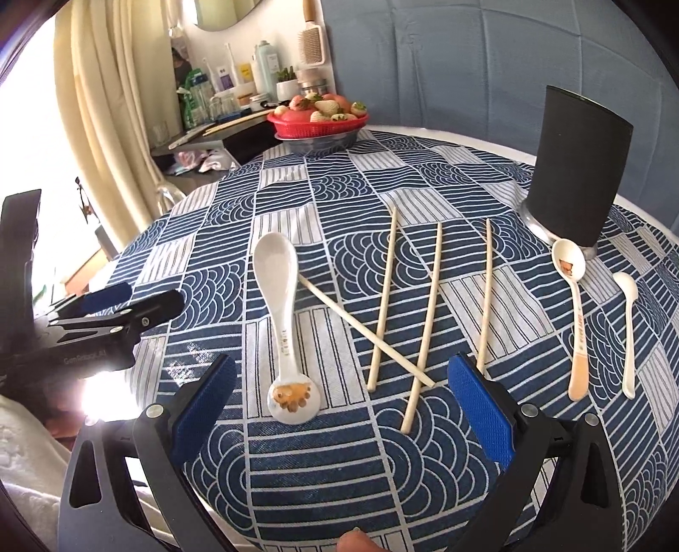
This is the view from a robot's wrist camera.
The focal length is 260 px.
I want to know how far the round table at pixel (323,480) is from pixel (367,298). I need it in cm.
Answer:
12.3 centimeters
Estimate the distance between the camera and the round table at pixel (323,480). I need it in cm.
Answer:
10.5 centimeters
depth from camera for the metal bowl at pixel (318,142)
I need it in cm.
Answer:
37.2 centimeters
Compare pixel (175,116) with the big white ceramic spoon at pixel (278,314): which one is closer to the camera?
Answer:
the big white ceramic spoon at pixel (278,314)
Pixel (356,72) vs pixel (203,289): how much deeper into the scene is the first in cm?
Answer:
26.5 centimeters
